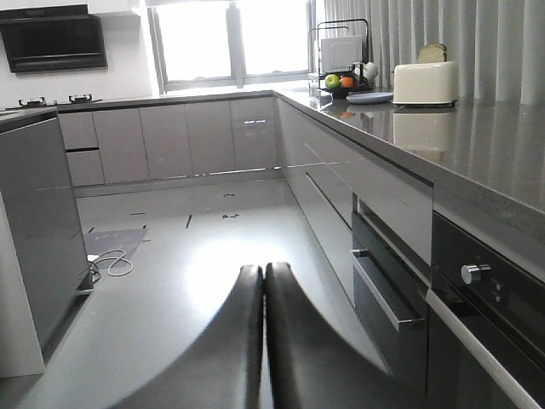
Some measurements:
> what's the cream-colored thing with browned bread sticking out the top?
a toaster
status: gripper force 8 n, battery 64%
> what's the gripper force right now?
the gripper force is 8 n.
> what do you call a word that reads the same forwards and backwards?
it's called a palindrome.
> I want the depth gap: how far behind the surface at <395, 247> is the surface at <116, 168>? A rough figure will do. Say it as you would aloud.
Two hundred eighty-four centimetres
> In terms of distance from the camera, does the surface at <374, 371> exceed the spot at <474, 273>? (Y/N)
N
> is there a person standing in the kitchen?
no, nobody's there
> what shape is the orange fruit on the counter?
it's round, like a ball.
